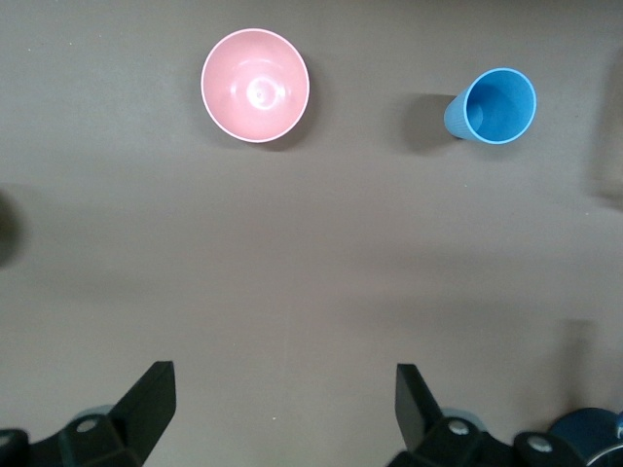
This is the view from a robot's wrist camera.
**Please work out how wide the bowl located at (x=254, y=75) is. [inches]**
The breadth of the bowl located at (x=254, y=75) is about 5.3 in.

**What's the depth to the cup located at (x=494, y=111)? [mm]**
The distance between the lens and the cup located at (x=494, y=111) is 497 mm.

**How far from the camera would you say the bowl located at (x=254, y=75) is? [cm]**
The distance from the camera to the bowl located at (x=254, y=75) is 50.2 cm.

